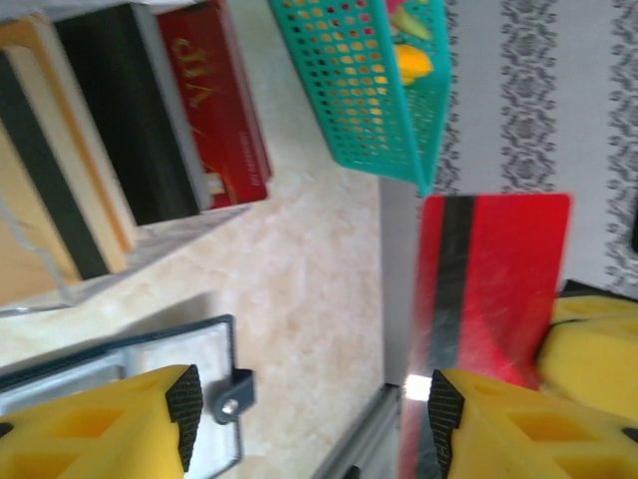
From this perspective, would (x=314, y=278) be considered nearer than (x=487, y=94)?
Yes

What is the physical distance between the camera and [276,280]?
1.165 feet

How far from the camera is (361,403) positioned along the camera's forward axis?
0.55m

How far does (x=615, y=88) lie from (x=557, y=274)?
57.2 cm

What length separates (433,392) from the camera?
92 mm

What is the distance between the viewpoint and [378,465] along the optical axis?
581mm

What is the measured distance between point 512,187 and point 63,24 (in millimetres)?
593

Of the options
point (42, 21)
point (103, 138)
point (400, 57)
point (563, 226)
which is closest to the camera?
point (563, 226)

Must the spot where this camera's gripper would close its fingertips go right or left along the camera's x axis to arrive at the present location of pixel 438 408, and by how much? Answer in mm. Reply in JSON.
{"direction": "right", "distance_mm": 28}

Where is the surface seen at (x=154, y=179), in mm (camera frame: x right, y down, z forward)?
(-69, -28, 169)

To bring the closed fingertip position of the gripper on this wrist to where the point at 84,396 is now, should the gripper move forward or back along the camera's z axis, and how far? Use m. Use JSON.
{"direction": "back", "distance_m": 0.021}

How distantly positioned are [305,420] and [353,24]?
372 mm

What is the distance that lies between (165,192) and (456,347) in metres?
0.13

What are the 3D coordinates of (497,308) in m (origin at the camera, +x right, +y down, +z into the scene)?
(0.052, 0.018, 0.109)

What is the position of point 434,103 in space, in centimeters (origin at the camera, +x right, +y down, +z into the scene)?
(16.5, -18.9, 52.8)

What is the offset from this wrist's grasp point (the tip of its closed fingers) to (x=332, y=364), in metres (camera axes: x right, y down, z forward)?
(0.023, 0.109, 0.369)

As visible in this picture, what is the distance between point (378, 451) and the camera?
57.7 cm

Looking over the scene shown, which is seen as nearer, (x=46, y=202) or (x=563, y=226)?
(x=563, y=226)

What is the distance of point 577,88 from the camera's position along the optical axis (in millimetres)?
540

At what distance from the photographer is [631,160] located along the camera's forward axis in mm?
518

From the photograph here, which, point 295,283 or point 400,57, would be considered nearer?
point 295,283

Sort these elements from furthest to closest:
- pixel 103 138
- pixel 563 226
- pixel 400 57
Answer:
pixel 400 57 → pixel 103 138 → pixel 563 226

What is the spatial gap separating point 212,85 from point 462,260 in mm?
139

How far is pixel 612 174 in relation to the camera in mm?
529

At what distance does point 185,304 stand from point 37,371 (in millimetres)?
94

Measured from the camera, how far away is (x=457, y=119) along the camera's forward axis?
616mm

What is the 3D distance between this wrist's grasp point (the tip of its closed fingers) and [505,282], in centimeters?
5.9
